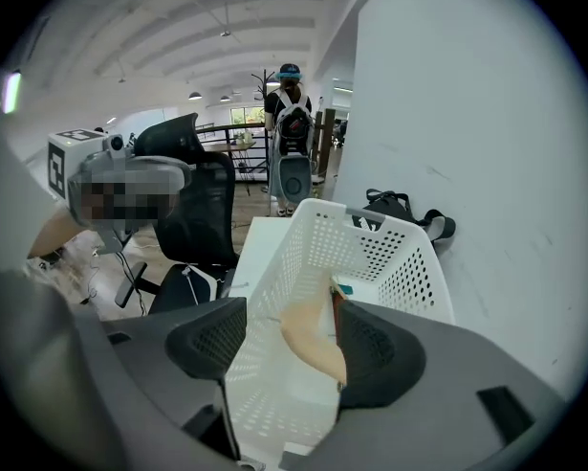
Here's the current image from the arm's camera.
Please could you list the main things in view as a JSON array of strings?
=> ["white perforated basket", "curved pale tan object", "gripper fingers", "black mesh chair", "person with a backpack-like device", "handheld device with a black-and-white marker", "black bag or straps", "pale wall", "ceiling lamps"]
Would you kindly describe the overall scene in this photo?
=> A gripper with two dark fingers reaches toward a white perforated plastic basket that holds a few items, including a curved, pale tan object. Behind it is a bright indoor space with an arched white ceiling, a black mesh chair on the left and a plain pale wall on the right. A person wearing a backpack-like device stands further back, facing away.
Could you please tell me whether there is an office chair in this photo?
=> Yes, there is.
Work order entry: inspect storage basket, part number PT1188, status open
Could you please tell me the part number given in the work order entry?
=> PT1188
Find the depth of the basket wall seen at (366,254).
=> The basket wall seen at (366,254) is at a depth of 32.5 centimeters.
